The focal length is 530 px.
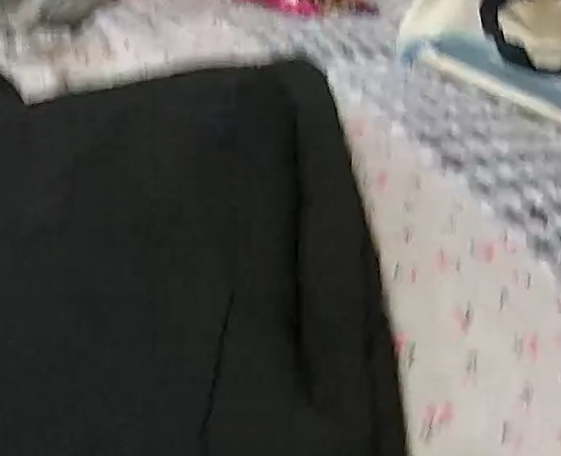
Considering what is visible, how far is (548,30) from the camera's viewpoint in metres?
0.647

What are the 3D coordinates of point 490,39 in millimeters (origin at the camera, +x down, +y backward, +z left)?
(-246, -615, -276)

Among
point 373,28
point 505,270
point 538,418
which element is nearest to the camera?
point 538,418

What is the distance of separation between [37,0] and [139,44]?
24.2 cm

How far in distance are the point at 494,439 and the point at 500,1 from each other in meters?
0.605

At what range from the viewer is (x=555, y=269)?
0.327 m

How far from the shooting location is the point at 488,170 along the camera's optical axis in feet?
1.374

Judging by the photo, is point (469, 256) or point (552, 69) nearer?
point (469, 256)

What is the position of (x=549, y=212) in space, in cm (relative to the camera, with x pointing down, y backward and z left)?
(-2.1, -38.4, -21.4)

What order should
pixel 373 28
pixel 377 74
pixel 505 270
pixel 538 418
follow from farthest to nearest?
pixel 373 28 > pixel 377 74 > pixel 505 270 > pixel 538 418

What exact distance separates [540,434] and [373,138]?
0.874ft

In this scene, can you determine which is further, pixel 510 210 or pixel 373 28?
pixel 373 28

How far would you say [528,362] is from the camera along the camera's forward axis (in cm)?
25.9

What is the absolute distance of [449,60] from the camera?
0.566 metres

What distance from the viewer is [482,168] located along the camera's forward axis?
1.380ft

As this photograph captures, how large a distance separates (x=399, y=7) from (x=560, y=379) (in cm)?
66.2

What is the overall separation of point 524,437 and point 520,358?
49 mm

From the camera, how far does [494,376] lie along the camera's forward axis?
249mm

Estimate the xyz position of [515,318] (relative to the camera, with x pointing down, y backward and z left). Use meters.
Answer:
(0.045, -0.283, -0.138)

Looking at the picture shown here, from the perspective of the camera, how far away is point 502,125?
1.655 ft

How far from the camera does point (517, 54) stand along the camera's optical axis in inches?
23.62

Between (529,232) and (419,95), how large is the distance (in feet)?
0.711

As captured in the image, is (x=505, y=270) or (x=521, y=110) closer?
(x=505, y=270)
